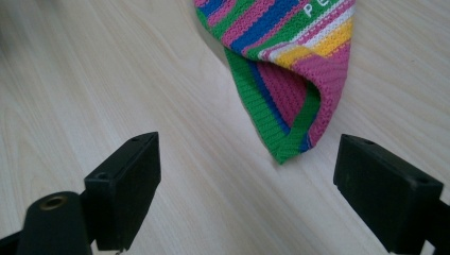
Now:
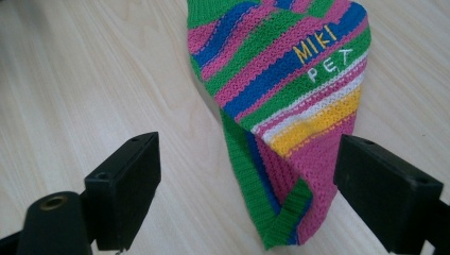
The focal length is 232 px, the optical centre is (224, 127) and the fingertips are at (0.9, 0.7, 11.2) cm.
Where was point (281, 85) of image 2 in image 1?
[281, 24]
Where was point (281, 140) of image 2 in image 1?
[286, 55]
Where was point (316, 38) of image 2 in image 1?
out of view
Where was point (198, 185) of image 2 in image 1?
[211, 119]
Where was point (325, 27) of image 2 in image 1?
out of view
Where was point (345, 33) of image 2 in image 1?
out of view
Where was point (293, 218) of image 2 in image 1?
[303, 130]
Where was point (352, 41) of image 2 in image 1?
out of view
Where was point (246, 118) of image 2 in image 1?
[252, 49]
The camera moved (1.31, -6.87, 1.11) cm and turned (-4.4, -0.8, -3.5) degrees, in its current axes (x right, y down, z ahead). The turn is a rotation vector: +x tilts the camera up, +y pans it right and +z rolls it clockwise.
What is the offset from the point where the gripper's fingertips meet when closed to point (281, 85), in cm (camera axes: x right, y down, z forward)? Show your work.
Same point in image 1: (281, 24)
Lens distortion: small
Without the rotation = (281, 24) rotated by (4.4, 0.8, 3.5) degrees = (294, 5)
Shift in y = 5 - 85 = -80 px
Pixels from centre = 5 - 127 = -122 px
Depth = (focal length * move down - pixels from centre * move ahead) / shift = (232 * (-6.87) - (-122) * 1.11) / (-80) = (-1593.84 - (-135.42)) / (-80) = -1458.42 / (-80) = 18.2 cm
Right of the camera = (x - centre x) * depth / focal length = (281 - 224) * 18.2 / 232 = 4.5 cm
Down from the camera = (y - centre y) * depth / focal length = (85 - 127) * 18.2 / 232 = -3.3 cm
Offset = (right, down, depth) - fingertips = (4.5, -3.3, 18.2) - (0.9, 0.7, 11.2) = (3.6, -4.0, 7.0) cm
Between the fingers? no
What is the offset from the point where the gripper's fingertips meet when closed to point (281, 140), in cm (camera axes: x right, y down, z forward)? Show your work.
Same point in image 1: (286, 55)
Lens distortion: small
Without the rotation = (286, 55) rotated by (4.4, 0.8, 3.5) degrees = (296, 39)
Shift in y = 39 - 140 = -101 px
Pixels from centre = 39 - 127 = -88 px
Depth = (focal length * move down - pixels from centre * move ahead) / shift = (232 * (-6.87) - (-88) * 1.11) / (-101) = (-1593.84 - (-97.68)) / (-101) = -1496.16 / (-101) = 14.8 cm
Right of the camera = (x - centre x) * depth / focal length = (281 - 224) * 14.8 / 232 = 3.6 cm
Down from the camera = (y - centre y) * depth / focal length = (140 - 127) * 14.8 / 232 = 0.8 cm
Offset = (right, down, depth) - fingertips = (3.6, 0.8, 14.8) - (0.9, 0.7, 11.2) = (2.7, 0.1, 3.6) cm
Between the fingers? no
